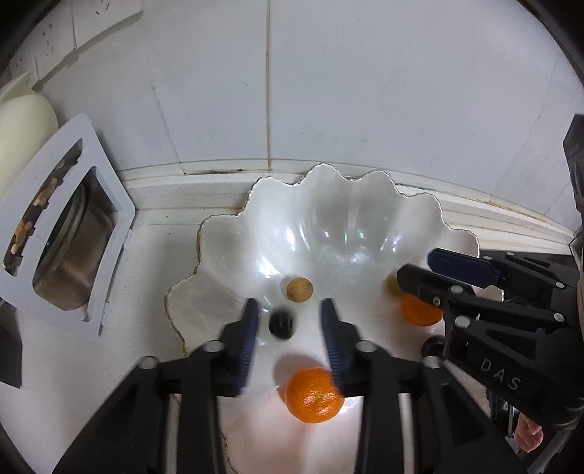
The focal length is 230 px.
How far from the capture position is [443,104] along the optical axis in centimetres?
14.8

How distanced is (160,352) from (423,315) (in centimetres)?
24.8

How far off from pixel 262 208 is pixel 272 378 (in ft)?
0.474

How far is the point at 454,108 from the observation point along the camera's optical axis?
148 mm

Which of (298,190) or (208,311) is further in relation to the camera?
(298,190)

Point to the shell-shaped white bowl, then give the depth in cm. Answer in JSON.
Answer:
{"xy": [329, 215], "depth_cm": 22.0}

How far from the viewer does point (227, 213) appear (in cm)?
26.6

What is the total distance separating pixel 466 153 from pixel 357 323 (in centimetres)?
23.8

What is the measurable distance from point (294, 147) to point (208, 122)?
3.57 inches

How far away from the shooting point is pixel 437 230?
202 mm

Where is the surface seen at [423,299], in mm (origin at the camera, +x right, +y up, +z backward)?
(77, -30, -111)

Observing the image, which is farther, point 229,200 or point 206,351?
point 229,200

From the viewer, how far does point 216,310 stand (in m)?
0.157

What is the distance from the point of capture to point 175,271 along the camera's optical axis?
221 millimetres

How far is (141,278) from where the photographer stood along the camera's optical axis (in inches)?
8.38

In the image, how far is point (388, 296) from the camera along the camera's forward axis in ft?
0.671

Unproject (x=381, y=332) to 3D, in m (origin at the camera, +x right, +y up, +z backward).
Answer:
(0.086, -0.079, -0.187)

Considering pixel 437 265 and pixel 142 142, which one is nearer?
pixel 437 265

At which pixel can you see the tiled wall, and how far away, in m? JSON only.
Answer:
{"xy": [365, 91], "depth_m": 0.156}
